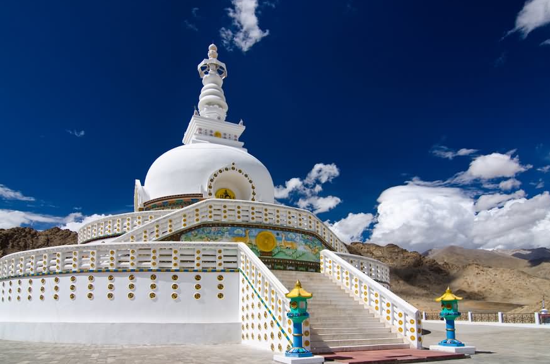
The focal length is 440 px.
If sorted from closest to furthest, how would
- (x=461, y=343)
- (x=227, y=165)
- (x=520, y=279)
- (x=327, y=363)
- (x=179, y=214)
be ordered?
(x=327, y=363), (x=461, y=343), (x=179, y=214), (x=227, y=165), (x=520, y=279)

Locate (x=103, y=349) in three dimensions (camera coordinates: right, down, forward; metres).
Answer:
(-4.63, 4.52, 11.72)

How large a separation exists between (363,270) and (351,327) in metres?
5.27

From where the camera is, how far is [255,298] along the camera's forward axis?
12.6m

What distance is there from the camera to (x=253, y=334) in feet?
41.0

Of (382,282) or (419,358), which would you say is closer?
(419,358)

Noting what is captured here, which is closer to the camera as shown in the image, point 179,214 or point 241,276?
point 241,276

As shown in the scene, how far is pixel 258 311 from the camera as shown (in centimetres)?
1230

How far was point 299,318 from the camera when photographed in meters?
9.77

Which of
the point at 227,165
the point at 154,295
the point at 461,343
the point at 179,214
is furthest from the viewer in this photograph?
the point at 227,165

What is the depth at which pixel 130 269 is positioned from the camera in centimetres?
1355

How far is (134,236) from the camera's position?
52.3ft

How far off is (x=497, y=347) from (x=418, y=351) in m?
3.13

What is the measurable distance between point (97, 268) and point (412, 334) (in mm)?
9554

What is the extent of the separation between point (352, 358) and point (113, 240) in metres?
10.5

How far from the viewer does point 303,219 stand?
1786 centimetres

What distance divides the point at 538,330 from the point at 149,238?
1676 cm

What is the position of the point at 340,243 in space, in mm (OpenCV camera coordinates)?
(2966, 2776, 20111)

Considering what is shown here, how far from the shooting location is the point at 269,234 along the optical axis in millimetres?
16777

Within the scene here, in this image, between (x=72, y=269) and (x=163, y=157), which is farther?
(x=163, y=157)

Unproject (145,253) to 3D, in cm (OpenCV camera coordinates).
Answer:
(-403, 222, 1363)

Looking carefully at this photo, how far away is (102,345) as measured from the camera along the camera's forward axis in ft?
42.1

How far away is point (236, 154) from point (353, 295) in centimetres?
1202
